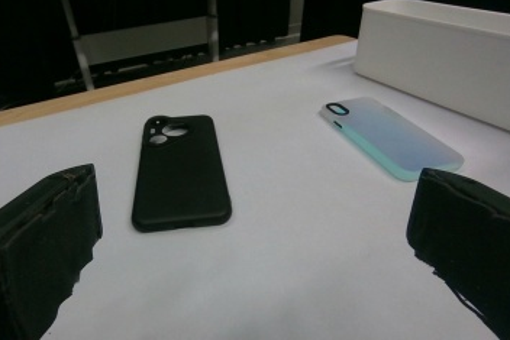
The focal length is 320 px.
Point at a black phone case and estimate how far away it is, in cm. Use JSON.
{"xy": [181, 170], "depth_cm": 28.3}
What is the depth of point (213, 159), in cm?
29.5
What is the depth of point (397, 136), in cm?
32.5
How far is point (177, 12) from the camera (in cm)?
175.6
